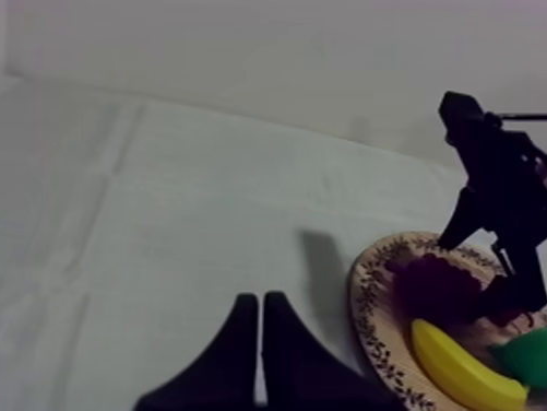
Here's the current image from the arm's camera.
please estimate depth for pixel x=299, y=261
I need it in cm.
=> 43.6
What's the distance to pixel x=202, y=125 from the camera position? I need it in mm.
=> 614
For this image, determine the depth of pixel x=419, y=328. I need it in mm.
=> 371
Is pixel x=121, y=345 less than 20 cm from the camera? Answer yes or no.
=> No
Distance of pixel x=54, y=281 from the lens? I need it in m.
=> 0.317
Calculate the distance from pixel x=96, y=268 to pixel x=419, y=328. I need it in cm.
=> 30.1
